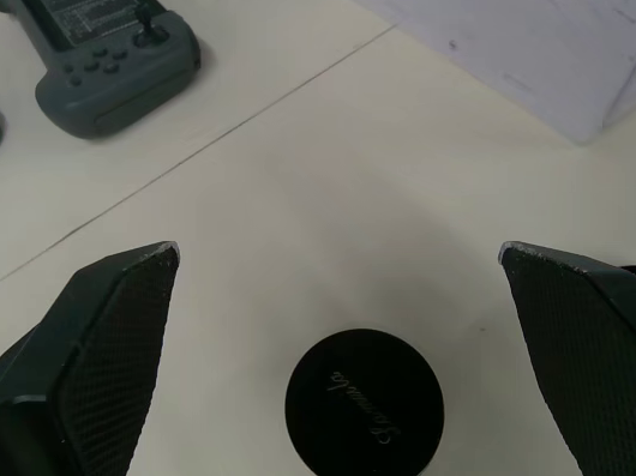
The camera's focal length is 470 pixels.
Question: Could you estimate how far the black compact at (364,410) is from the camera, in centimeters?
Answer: Approximately 15.4 centimeters

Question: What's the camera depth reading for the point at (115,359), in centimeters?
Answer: Approximately 6.8 centimeters

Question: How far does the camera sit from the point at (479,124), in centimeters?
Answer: Approximately 24.2 centimeters

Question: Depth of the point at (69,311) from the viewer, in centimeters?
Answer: Approximately 6.4 centimeters

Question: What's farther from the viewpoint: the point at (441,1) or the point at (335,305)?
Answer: The point at (441,1)

